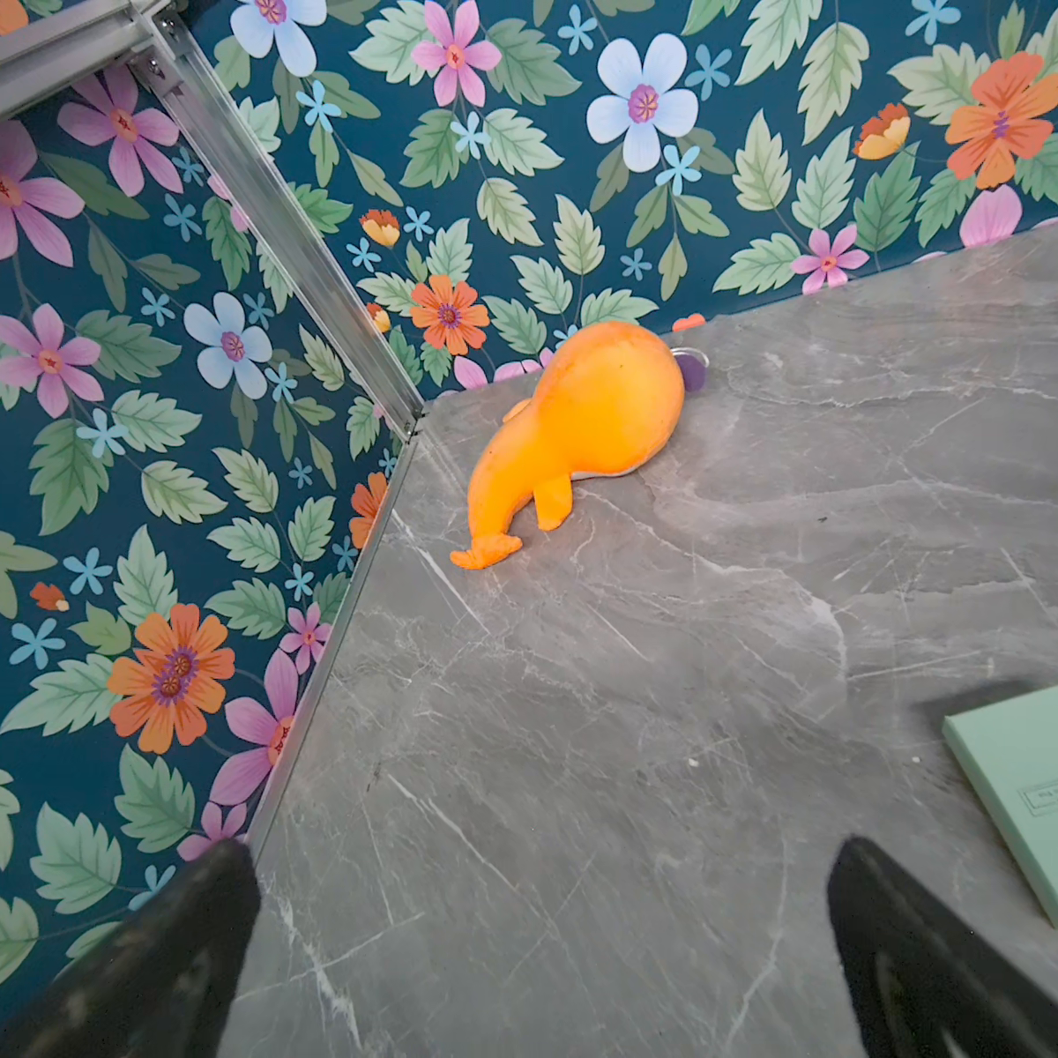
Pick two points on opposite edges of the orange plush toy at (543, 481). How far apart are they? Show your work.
Real size ≈ 22.1 cm
Edges: (472, 569), (659, 339)
Size in pixels = √((659 − 472)² + (569 − 339)²) = 296 px
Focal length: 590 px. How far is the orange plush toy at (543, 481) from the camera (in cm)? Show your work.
Depth = focal length × real size / size in pixels = 590 × 22.1 / 296 = 44.1 cm
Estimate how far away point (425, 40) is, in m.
0.487
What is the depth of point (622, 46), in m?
0.464
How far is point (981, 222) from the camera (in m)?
0.489
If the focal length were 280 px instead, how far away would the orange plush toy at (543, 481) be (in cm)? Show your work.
Depth = focal length × real size / size in pixels = 280 × 22.1 / 296 = 20.9 cm
